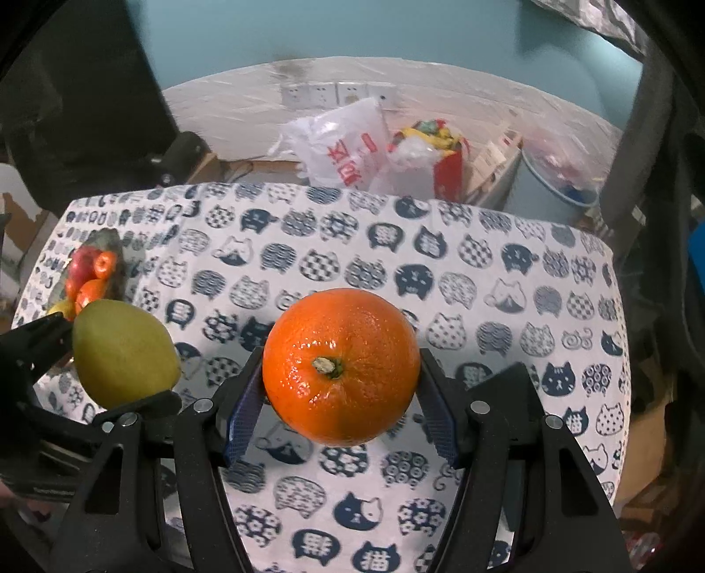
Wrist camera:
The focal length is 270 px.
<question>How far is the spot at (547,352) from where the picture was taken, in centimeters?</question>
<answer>Estimated at 21.1 centimeters.</answer>
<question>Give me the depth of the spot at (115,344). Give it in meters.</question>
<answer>It's 0.106 meters away.</answer>
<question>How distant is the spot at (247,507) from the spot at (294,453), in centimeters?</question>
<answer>roughly 7.0 centimeters</answer>
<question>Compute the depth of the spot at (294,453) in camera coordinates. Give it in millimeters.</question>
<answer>Somewhere near 199 millimeters.</answer>
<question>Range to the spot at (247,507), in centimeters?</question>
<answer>I'd estimate 16.3 centimeters.</answer>
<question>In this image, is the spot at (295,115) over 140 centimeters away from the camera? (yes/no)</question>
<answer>No.</answer>
